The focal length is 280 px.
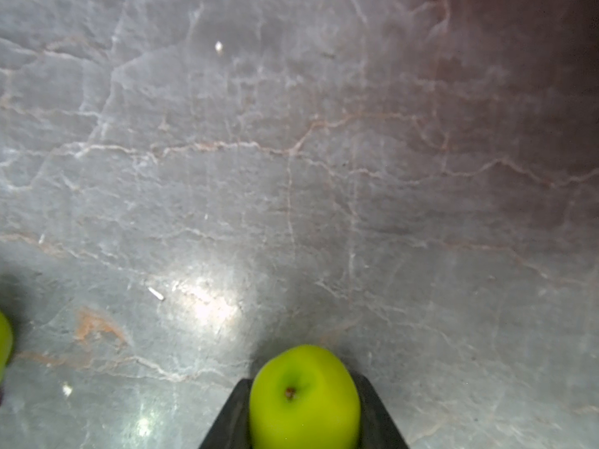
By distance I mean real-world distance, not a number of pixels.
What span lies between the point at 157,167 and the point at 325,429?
83mm

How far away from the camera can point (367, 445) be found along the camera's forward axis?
0.229 feet

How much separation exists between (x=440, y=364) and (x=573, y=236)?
2.12 inches

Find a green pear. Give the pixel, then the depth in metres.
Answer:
[304, 415], 0.073 metres

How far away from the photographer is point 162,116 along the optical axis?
80 millimetres

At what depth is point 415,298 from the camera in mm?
88

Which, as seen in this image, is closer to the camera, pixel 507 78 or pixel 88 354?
pixel 507 78

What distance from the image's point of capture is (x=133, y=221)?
0.286ft

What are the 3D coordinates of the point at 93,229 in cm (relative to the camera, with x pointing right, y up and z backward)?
(-6.5, -0.2, -8.8)

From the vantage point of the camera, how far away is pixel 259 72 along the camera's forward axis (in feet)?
0.252

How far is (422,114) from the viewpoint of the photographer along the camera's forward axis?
0.253 ft

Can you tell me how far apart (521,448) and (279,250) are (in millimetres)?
111

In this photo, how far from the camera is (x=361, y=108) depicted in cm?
7.7

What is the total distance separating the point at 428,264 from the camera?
0.086m

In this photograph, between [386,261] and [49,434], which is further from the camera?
[49,434]

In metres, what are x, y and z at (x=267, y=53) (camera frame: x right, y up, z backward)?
(-0.009, 0.042, -0.076)

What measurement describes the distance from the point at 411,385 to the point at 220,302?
7.1cm
